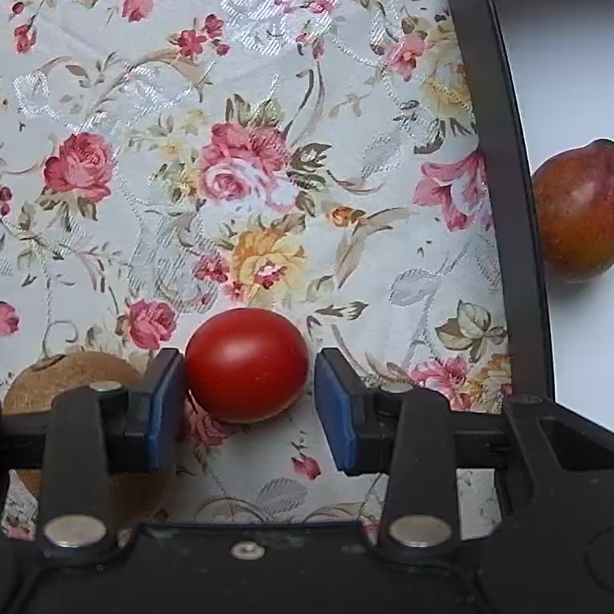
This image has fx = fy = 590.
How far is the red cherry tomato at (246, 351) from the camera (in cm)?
17.6
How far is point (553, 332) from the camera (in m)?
0.176
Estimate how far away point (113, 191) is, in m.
0.191
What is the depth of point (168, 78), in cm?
18.8
